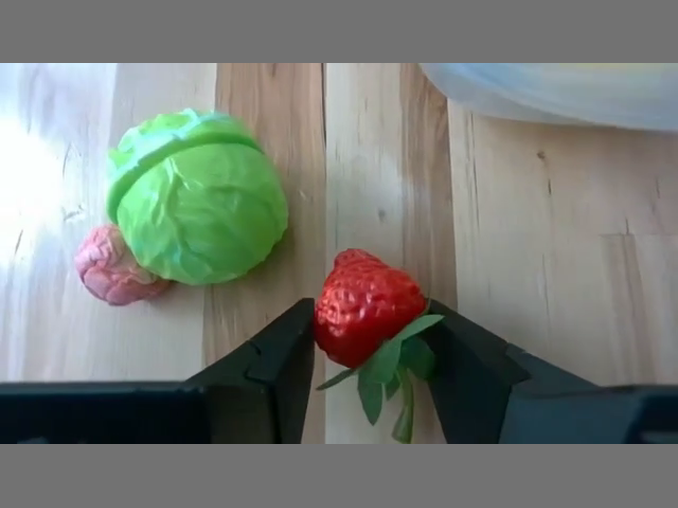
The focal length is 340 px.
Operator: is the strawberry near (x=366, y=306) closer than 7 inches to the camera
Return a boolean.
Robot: True
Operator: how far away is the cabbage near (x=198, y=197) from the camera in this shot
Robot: 3.3 inches.
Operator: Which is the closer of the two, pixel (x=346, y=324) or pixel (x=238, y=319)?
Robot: Pixel (x=346, y=324).
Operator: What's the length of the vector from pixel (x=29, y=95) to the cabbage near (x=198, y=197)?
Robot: 4.7 inches.
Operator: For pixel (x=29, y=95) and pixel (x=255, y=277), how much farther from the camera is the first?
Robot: 0.8 inches.
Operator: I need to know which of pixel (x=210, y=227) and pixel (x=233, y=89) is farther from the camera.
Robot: Pixel (x=233, y=89).
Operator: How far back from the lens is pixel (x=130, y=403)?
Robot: 1.4 inches.
